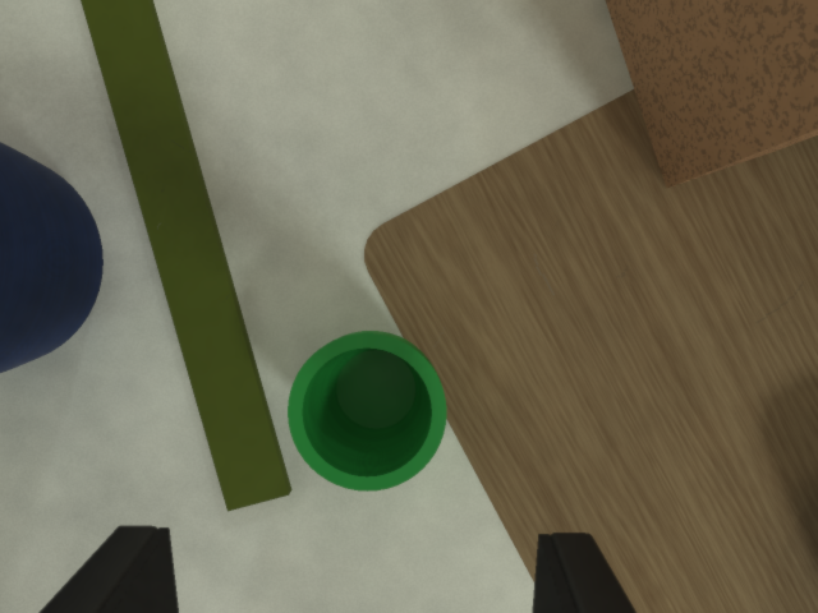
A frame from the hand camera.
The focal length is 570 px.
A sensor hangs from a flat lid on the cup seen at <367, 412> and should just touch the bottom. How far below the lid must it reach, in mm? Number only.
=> 38
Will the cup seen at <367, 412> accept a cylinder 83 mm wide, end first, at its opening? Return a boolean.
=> False
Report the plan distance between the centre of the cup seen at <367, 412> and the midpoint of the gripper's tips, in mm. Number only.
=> 21
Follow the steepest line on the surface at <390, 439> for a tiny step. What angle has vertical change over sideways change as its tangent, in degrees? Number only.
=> 78
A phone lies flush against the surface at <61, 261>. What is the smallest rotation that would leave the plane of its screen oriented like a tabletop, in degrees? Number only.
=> 85
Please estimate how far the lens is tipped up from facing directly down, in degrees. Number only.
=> 2
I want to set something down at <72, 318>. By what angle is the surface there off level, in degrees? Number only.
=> 82
